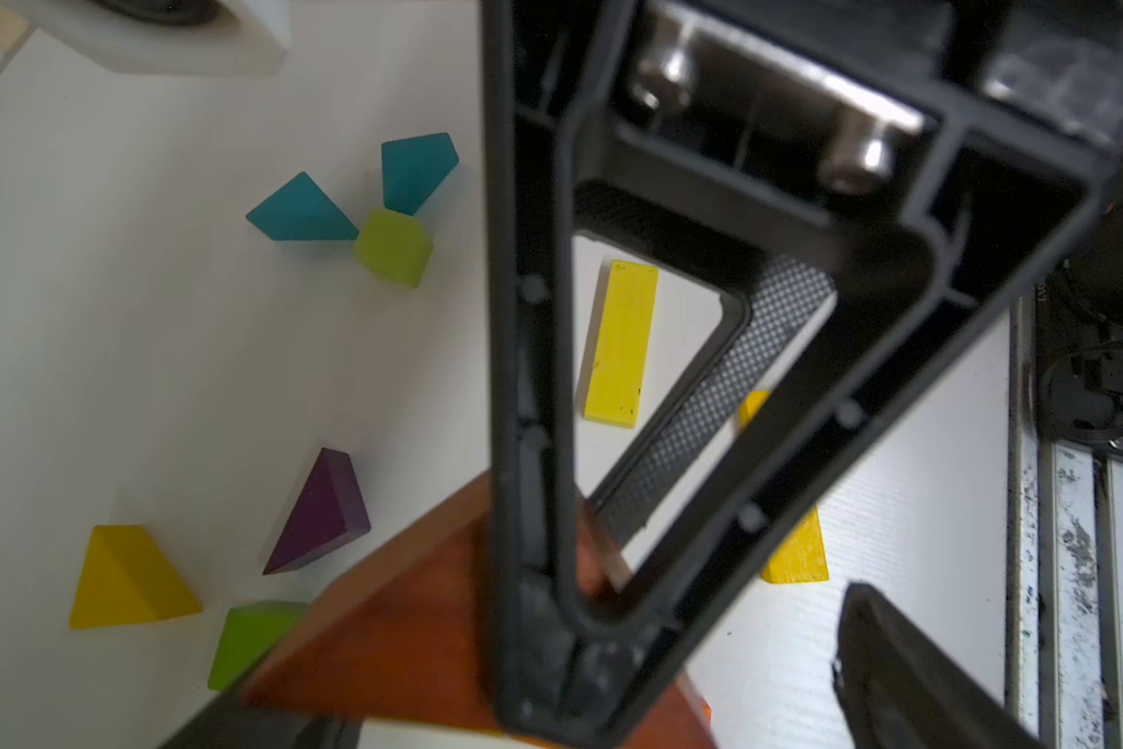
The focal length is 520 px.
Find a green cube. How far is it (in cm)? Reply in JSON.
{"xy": [391, 245], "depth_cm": 30.1}
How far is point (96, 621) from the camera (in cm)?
23.7
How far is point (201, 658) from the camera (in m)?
0.255
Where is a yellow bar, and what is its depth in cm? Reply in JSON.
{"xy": [792, 571], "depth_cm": 25.9}
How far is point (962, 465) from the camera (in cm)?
28.9
